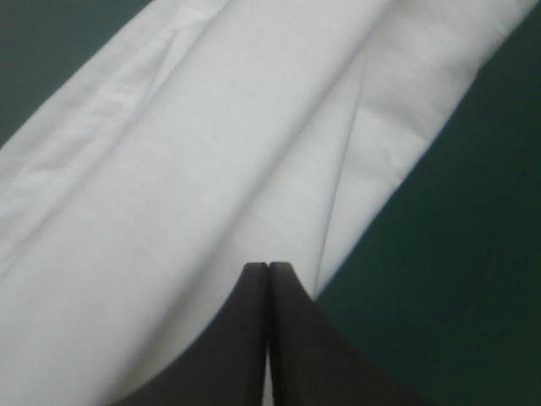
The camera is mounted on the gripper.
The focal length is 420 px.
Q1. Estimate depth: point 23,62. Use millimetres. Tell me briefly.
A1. The depth is 183 mm.

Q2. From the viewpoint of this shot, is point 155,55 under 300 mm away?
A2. Yes

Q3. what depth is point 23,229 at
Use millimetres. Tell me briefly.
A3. About 168 mm.

